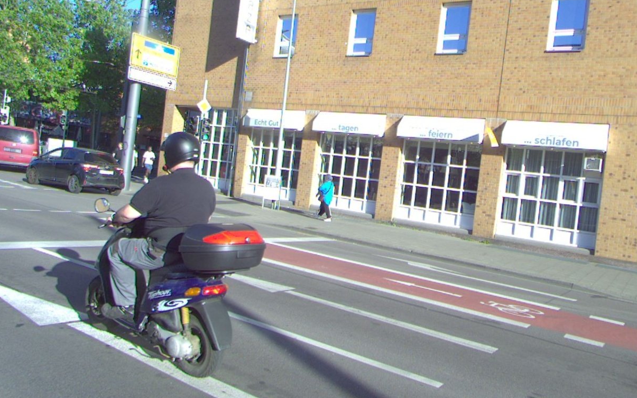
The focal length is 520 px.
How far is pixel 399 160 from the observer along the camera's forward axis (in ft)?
62.4

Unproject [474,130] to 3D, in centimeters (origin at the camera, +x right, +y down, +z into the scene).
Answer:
(521, -219, 1689)

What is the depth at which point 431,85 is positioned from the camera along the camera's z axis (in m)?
18.3

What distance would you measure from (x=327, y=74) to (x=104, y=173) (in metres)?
8.92

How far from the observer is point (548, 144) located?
15.4m

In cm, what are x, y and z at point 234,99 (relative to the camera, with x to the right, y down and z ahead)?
(-376, -439, 2431)

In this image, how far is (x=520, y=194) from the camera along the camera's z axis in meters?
16.5

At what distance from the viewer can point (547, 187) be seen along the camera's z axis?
16.1m

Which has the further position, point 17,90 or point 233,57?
point 17,90

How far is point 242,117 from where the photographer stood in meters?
23.8

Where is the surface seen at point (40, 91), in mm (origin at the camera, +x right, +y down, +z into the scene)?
(-29645, -11247, 59441)

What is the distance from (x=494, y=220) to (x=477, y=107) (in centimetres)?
372

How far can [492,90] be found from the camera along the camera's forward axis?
16.9m

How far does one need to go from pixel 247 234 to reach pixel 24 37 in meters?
72.4

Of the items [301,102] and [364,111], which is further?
[301,102]

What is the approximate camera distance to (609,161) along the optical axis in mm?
14654

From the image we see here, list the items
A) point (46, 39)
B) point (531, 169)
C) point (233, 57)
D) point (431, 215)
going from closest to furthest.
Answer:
1. point (531, 169)
2. point (431, 215)
3. point (233, 57)
4. point (46, 39)

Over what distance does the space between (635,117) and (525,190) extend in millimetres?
3852

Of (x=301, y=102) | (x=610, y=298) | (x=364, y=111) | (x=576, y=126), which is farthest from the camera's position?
(x=301, y=102)

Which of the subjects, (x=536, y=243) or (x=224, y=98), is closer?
(x=536, y=243)

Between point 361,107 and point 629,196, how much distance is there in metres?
9.87

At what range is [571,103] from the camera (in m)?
15.4

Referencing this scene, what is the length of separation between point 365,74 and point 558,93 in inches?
288
